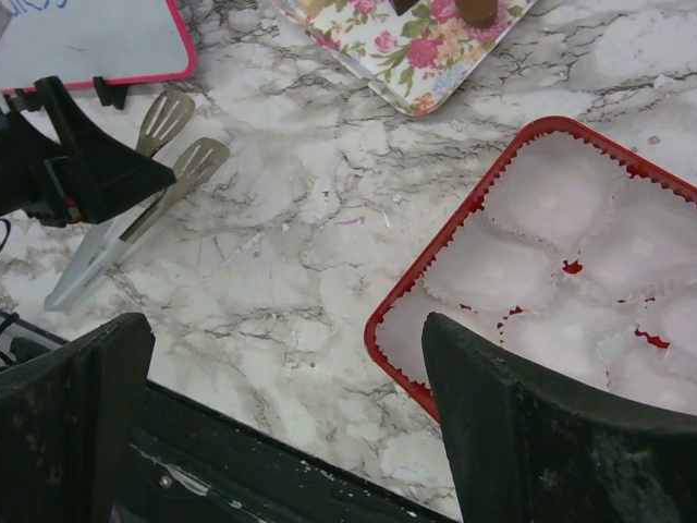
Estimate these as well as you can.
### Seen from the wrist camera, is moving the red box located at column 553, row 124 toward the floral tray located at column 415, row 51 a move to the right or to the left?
left

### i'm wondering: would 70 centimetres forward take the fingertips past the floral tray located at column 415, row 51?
Yes.

